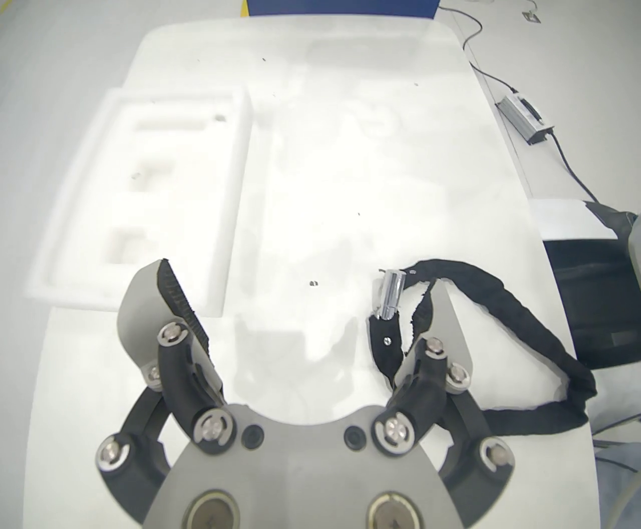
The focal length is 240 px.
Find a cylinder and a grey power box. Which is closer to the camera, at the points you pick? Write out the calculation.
Cylinder: at (390, 292), depth ≈ 23.8 cm
Grey power box: at (525, 120), depth ≈ 108.2 cm
Compare the depths: 23.8 < 108.2
Closer: cylinder
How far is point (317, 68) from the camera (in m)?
0.383
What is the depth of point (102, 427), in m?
0.224
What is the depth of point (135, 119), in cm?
31.0
